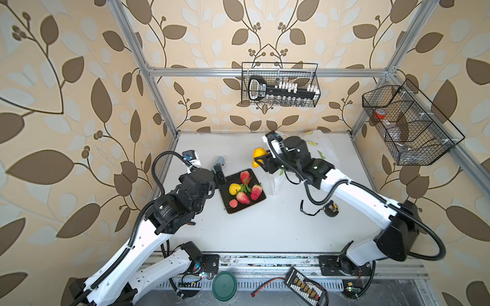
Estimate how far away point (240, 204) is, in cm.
90.2
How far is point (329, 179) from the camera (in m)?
0.52
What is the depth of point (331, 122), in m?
1.19
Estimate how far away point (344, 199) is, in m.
0.51
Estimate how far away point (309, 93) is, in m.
0.83
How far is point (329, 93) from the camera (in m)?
1.04
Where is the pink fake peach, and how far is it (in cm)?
(233, 203), 88.6 cm
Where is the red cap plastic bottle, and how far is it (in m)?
(392, 130), 0.716 m
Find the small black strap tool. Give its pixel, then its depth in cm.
(331, 209), 86.9 cm
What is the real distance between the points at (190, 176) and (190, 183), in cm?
1.9
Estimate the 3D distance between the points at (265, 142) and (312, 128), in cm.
68.2
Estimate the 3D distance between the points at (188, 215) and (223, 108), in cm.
78.0
